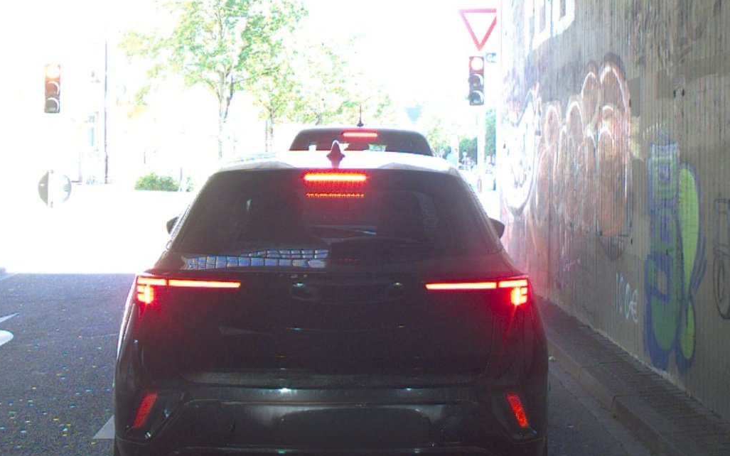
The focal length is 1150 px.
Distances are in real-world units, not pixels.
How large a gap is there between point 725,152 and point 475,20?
43.4 feet

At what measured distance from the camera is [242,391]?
14.2ft

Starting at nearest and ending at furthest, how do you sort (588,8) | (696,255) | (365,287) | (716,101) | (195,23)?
(365,287) < (716,101) < (696,255) < (588,8) < (195,23)

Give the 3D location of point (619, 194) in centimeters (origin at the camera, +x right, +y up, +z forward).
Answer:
(202, 25, 908)

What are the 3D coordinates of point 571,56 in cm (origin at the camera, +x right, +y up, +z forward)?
(199, 157, 1094)

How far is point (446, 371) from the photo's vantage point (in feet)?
14.2

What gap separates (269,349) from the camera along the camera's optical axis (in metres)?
4.27

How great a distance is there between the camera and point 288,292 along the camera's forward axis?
4.26m

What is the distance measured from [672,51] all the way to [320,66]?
59621mm

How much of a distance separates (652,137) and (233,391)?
472cm

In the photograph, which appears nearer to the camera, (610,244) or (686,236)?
(686,236)

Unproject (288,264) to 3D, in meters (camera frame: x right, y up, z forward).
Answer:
(-0.29, -0.13, 4.39)

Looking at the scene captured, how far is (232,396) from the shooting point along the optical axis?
14.4 feet

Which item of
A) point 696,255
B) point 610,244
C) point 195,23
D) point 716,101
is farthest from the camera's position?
point 195,23

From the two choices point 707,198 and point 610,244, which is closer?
point 707,198

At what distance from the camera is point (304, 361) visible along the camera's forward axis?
4.33 m

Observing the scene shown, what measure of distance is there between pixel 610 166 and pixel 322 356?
5.65m

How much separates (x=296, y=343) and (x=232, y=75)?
56.2 metres

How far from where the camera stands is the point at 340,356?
433cm

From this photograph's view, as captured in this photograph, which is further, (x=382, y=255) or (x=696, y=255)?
(x=696, y=255)

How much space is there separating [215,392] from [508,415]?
113cm

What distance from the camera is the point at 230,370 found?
4.39 m

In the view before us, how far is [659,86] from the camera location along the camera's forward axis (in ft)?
26.0
